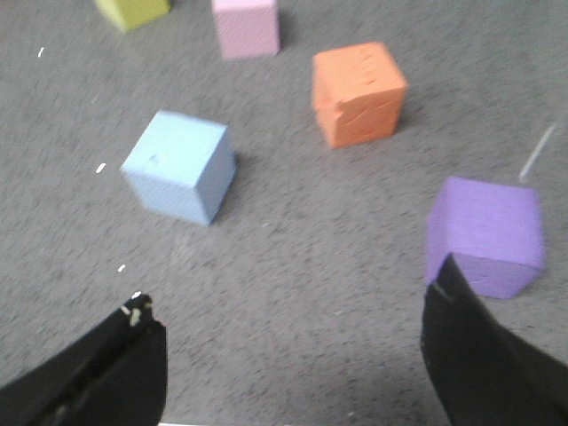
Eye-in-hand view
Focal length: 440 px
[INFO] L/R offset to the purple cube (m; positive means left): -0.13
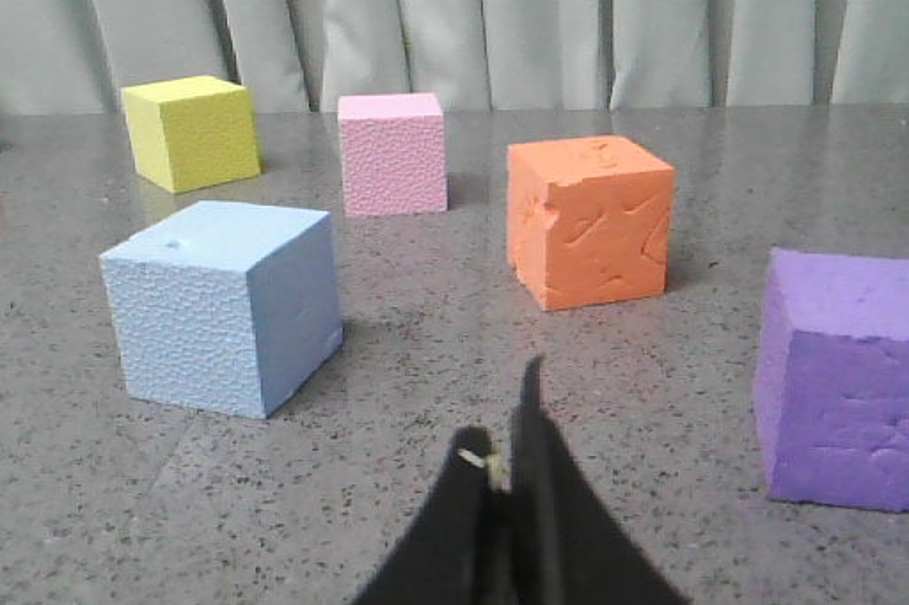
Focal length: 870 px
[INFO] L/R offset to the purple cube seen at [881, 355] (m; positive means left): -0.10
